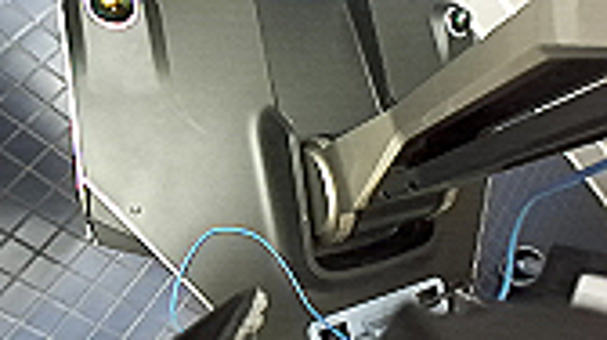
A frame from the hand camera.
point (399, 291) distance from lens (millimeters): 446
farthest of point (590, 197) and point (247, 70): point (590, 197)
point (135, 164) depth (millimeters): 347
